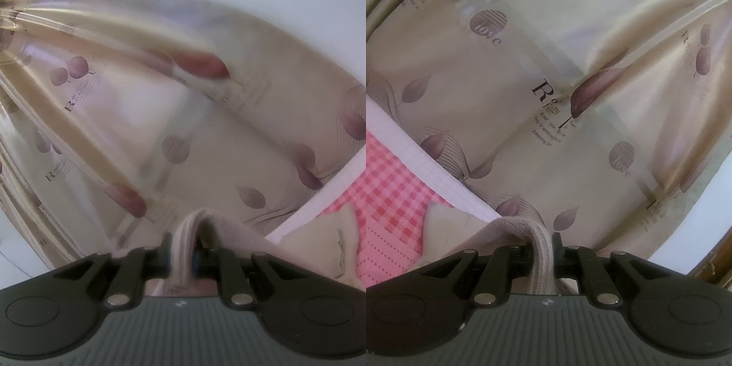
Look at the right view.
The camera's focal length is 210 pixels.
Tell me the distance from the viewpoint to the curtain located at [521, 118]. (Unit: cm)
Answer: 45.3 centimetres.
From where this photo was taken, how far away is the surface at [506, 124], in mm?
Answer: 453 millimetres.
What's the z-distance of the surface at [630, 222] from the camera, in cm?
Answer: 59.0 centimetres.
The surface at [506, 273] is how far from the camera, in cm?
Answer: 7.6 centimetres.
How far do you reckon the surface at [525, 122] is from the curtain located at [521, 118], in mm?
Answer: 13 millimetres.
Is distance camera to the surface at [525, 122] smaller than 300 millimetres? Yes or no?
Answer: No.
